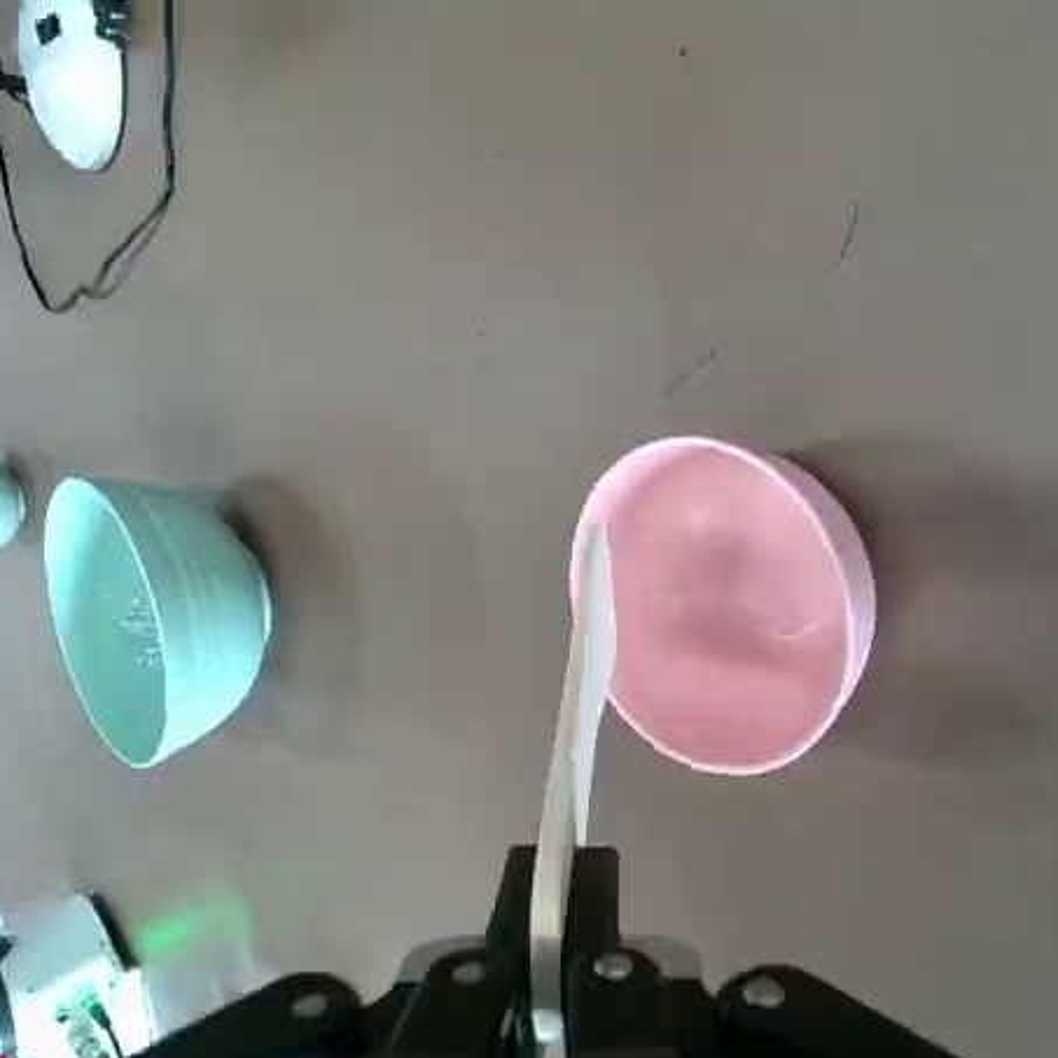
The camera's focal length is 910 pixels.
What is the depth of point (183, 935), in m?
0.913
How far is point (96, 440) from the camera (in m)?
0.810
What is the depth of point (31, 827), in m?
1.250
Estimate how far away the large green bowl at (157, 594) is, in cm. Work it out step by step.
Actual size ≈ 17.3 cm
Opposite edges: (109, 482), (209, 732)
Apparent size = √((209 − 109)² + (732 − 482)²) = 269 px
Depth = focal length × actual size ÷ apparent size = 910 × 17.3 ÷ 269 = 58.5 cm
